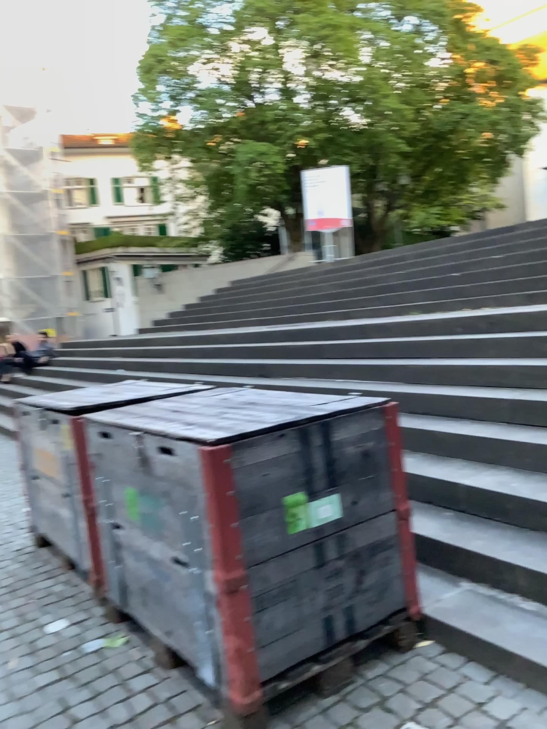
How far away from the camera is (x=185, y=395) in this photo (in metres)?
2.92

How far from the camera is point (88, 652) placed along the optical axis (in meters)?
2.52

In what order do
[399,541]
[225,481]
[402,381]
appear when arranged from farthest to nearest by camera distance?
[402,381] > [399,541] > [225,481]

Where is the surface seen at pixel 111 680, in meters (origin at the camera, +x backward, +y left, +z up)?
(-2.30, 0.62, -1.24)

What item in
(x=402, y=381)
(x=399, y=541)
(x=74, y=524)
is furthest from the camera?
(x=402, y=381)

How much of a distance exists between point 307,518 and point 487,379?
2350mm

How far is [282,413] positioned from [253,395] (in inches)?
20.6

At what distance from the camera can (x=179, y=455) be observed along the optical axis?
6.78 ft

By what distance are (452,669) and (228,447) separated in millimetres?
1159

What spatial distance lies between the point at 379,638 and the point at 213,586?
70cm

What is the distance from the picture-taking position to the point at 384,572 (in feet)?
7.27

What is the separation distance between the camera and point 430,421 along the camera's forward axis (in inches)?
146

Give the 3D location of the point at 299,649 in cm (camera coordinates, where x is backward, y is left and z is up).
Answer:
(-200, -9, -97)

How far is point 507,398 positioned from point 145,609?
234 centimetres

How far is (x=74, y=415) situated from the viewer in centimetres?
302

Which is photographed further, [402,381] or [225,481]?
[402,381]

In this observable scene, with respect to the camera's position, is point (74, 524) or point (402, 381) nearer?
point (74, 524)

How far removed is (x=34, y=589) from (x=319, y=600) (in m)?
1.91

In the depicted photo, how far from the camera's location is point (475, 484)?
291 cm

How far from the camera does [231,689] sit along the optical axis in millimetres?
1978

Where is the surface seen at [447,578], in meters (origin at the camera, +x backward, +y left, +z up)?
(-2.59, -0.75, -0.95)

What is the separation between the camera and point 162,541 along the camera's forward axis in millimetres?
2301
